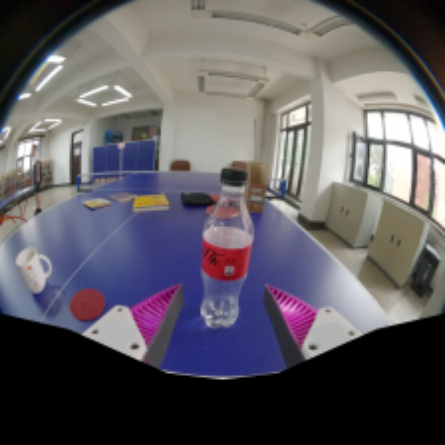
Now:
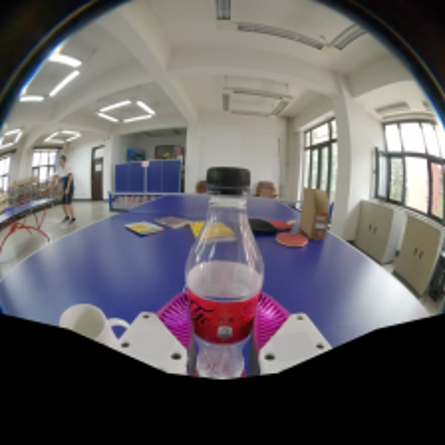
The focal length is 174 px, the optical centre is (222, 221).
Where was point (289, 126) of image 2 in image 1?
[266, 107]
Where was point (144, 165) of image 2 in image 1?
[120, 147]
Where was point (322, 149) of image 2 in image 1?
[298, 132]
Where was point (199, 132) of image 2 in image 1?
[175, 112]
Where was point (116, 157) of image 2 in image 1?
[94, 140]
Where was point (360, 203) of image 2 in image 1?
[332, 185]
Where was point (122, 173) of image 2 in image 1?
[99, 156]
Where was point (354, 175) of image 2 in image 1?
[326, 157]
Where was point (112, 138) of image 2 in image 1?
[90, 121]
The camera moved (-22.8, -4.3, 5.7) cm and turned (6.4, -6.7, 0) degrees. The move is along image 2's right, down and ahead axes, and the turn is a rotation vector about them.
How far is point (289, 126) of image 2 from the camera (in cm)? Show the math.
Same point in image 1: (266, 107)
Lens distortion: too large to triangulate
Depth by eye: about 581.9 cm
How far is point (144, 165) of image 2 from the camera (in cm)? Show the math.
Same point in image 1: (120, 147)
Lens distortion: too large to triangulate
Depth by eye: about 607.0 cm
